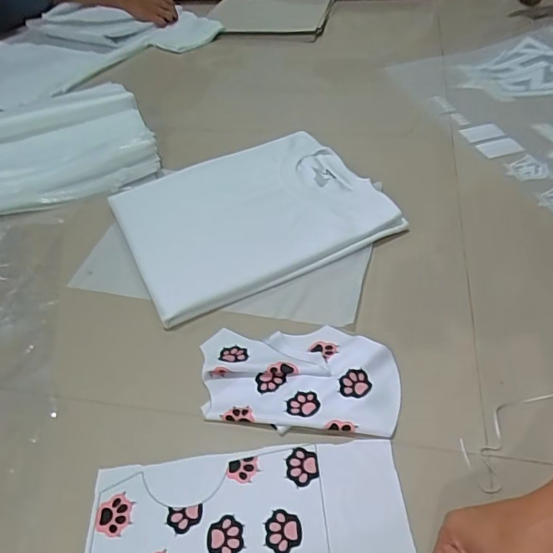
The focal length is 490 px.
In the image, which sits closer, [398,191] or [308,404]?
[308,404]

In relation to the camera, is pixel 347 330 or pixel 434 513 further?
pixel 347 330

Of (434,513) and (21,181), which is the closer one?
(434,513)

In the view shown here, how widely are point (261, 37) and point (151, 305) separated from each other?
0.925 m

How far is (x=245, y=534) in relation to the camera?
444mm

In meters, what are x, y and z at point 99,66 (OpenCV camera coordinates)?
(-0.457, -0.542, 1.278)

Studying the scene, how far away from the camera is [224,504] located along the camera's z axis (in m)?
0.464

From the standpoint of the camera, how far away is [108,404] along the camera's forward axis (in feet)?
1.808

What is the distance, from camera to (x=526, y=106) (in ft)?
3.198

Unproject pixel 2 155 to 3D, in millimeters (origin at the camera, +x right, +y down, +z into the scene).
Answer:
(-483, -214, 875)

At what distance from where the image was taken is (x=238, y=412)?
0.522 m

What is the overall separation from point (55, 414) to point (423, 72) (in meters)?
0.973

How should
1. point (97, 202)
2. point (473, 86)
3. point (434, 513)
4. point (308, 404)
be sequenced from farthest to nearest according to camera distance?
point (473, 86)
point (97, 202)
point (308, 404)
point (434, 513)

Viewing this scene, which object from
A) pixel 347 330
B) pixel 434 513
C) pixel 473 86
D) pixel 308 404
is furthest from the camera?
pixel 473 86

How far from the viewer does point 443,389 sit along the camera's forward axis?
0.538 m

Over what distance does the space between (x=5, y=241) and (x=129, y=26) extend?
2.802 feet

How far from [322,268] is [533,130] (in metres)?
0.535

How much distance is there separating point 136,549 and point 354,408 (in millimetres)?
246

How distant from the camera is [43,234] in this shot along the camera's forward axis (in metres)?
0.758

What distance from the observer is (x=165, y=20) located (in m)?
1.300

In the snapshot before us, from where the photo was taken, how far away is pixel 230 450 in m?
0.501

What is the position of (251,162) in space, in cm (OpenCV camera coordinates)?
(-4.2, -19.1, 82.8)

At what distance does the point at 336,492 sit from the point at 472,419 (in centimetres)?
16.1
